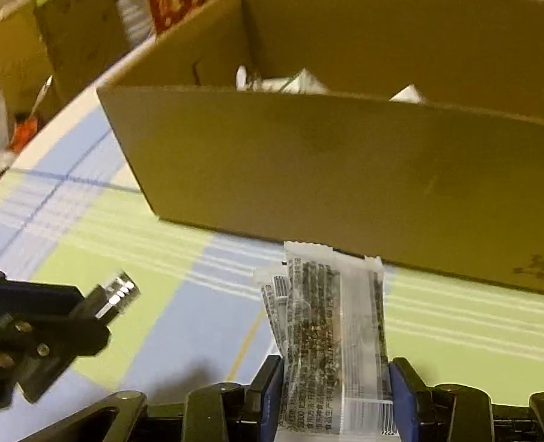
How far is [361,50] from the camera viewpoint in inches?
16.30

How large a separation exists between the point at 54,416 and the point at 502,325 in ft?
0.995

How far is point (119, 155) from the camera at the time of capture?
0.471m

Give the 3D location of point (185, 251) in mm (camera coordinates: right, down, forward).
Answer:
(-68, 24, 350)

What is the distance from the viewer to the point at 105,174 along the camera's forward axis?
17.74 inches

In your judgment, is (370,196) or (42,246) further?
(42,246)

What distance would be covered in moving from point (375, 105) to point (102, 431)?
18.6 centimetres

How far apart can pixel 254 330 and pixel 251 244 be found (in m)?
0.077

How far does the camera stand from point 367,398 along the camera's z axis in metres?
0.122

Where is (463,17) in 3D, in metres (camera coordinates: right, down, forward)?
(0.162, -0.185, 0.344)

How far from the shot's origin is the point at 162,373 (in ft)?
0.897

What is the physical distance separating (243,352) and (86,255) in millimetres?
181

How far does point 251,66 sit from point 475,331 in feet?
1.175

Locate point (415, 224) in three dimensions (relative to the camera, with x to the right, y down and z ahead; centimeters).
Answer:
(8.6, 0.2, 26.1)

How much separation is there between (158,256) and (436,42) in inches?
12.15

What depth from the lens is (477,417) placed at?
0.243 ft

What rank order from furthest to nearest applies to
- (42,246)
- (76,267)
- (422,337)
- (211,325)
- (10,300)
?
(42,246) → (76,267) → (211,325) → (422,337) → (10,300)

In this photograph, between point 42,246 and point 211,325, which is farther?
point 42,246

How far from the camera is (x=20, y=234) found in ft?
1.359

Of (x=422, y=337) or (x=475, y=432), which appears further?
(x=422, y=337)

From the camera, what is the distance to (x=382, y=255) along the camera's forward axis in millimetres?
295

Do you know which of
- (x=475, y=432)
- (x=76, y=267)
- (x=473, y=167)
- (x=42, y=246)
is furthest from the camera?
(x=42, y=246)

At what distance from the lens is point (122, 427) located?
75 millimetres
